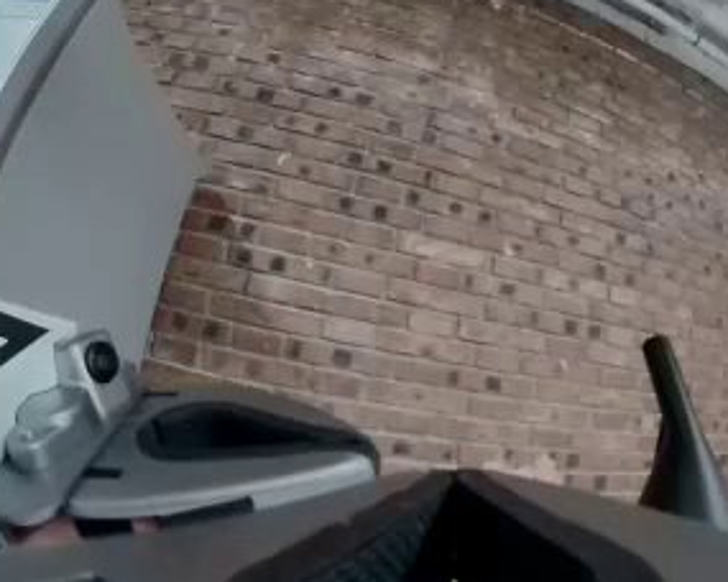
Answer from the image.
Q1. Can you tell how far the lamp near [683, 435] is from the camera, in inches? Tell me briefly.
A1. Roughly 14.1 inches.

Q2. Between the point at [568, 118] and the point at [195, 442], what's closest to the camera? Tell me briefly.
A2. The point at [195, 442] sits closer.

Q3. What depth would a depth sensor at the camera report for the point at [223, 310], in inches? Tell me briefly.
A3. The point at [223, 310] sits about 34.0 inches away.

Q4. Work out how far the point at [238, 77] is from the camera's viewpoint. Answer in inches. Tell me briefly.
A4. Depth: 37.3 inches.

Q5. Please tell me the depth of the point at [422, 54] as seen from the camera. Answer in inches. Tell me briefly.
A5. Maybe 39.1 inches.

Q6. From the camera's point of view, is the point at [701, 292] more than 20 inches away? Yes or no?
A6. yes

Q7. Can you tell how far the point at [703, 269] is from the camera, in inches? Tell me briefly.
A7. Roughly 38.7 inches.

